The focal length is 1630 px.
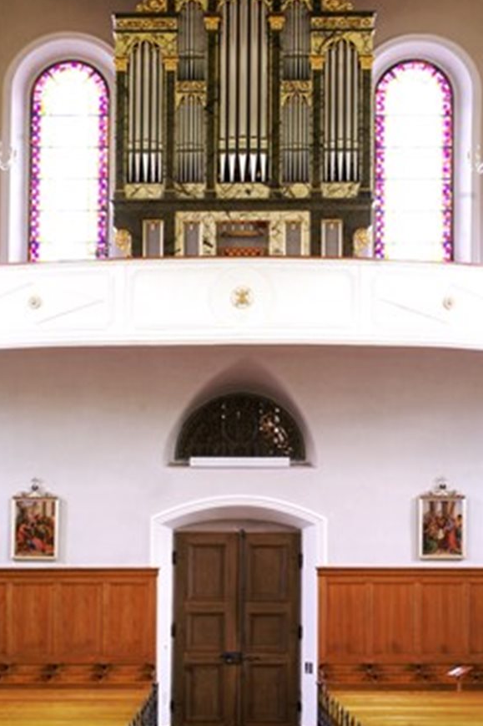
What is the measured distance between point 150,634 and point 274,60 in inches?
303

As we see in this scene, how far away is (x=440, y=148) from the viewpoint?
915 inches

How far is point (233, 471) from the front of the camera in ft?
71.3

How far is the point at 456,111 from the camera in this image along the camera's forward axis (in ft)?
76.2

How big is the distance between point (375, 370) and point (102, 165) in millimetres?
5041

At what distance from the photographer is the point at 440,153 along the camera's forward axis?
23240mm

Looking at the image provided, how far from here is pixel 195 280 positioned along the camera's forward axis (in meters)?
19.4

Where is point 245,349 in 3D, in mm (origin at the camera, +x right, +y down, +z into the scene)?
(54, -174, 21313)

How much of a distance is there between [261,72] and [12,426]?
570 centimetres

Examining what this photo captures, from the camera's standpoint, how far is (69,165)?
2329 centimetres

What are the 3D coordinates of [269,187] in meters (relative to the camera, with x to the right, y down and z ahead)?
(0.36, -2.25, 20.91)

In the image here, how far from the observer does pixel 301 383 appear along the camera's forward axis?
70.9 ft

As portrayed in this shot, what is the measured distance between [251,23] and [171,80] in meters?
1.29

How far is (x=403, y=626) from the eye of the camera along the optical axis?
21700 mm

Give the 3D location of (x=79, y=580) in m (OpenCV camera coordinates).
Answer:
(-2.14, 2.86, 21.64)

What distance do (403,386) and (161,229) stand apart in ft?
12.5

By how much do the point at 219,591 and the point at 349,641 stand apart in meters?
1.92

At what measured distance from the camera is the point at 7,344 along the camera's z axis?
780 inches
